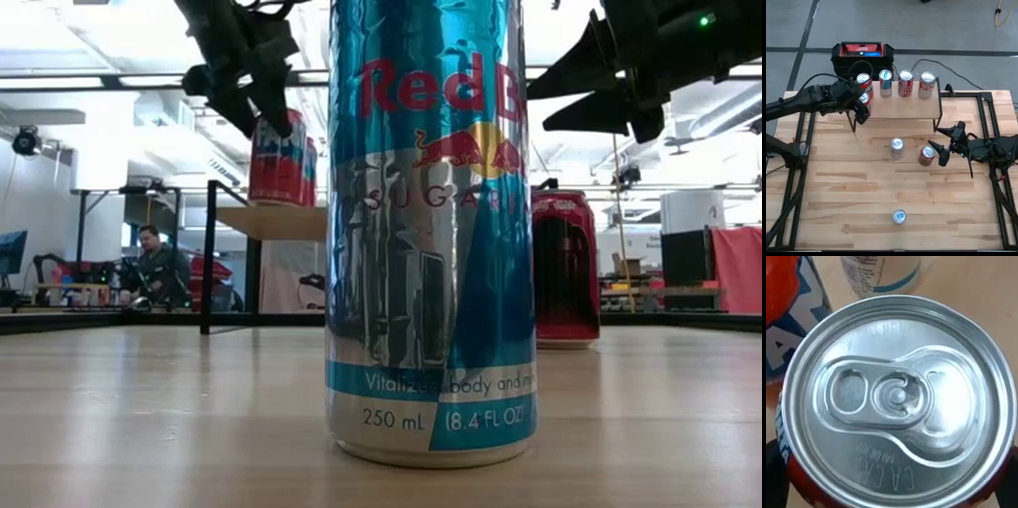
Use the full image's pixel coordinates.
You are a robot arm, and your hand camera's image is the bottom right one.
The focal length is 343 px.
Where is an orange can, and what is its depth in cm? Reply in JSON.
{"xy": [900, 413], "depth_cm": 8.5}
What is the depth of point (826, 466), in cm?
8.2
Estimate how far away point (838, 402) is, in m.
0.086
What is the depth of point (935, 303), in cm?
9.3
